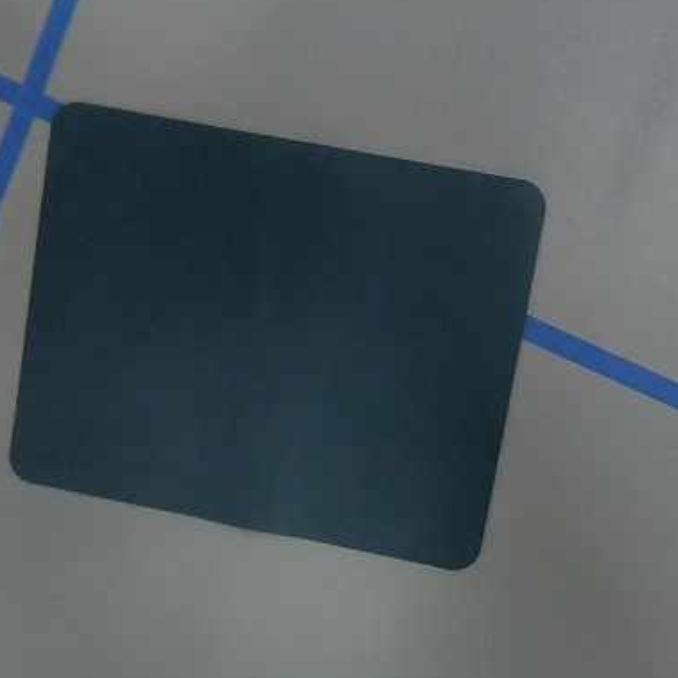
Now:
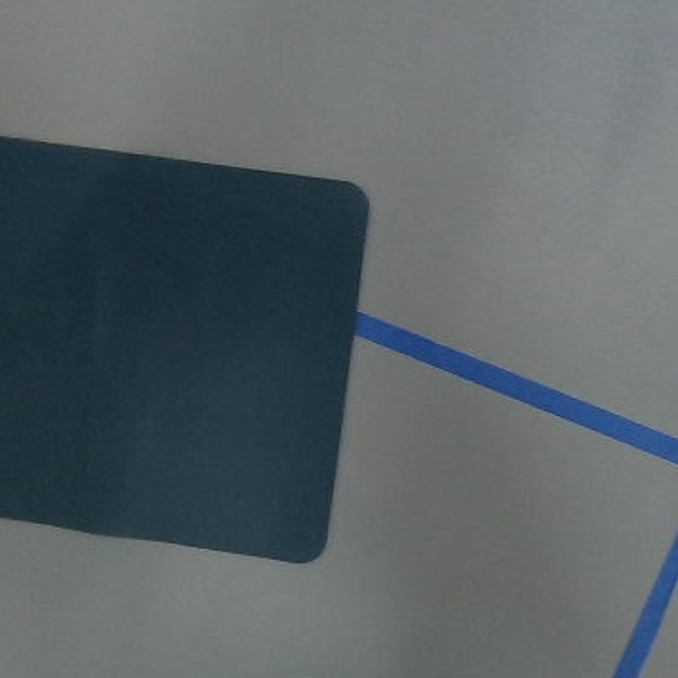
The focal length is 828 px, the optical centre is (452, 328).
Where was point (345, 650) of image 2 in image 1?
[492, 660]
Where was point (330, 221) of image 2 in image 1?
[504, 220]
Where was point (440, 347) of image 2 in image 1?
[611, 355]
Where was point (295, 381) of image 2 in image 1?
[457, 383]
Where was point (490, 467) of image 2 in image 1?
[655, 482]
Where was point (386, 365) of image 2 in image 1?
[553, 371]
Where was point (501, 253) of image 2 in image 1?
out of view
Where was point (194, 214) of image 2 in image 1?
[363, 206]
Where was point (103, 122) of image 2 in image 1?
[273, 108]
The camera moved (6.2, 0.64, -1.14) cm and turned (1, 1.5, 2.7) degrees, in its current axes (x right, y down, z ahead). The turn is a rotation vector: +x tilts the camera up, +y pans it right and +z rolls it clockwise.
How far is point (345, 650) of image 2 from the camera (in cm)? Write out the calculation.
Match in image 1: (492, 660)
Lens distortion: small
With the camera's turn undone = (492, 660) rotated by (-1, -1.5, -2.7) degrees = (487, 675)
Parallax in x = 487 - 345 = 142 px
Pixels from centre = 487 - 452 = 35 px
Depth = (focal length × move right - pixels from centre × move ahead) / parallax = (828 × 6.2 - 35 × (-1.14)) / 142 = (5133.6 - (-39.9)) / 142 = 5173.5 / 142 = 36.4 cm
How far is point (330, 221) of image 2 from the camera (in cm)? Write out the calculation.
Match in image 1: (504, 220)
Lens distortion: small
With the camera's turn undone = (504, 220) rotated by (-1, -1.5, -2.7) degrees = (477, 233)
Parallax in x = 477 - 330 = 147 px
Pixels from centre = 477 - 452 = 25 px
Depth = (focal length × move right - pixels from centre × move ahead) / parallax = (828 × 6.2 - 25 × (-1.14)) / 147 = (5133.6 - (-28.5)) / 147 = 5162.1 / 147 = 35.1 cm
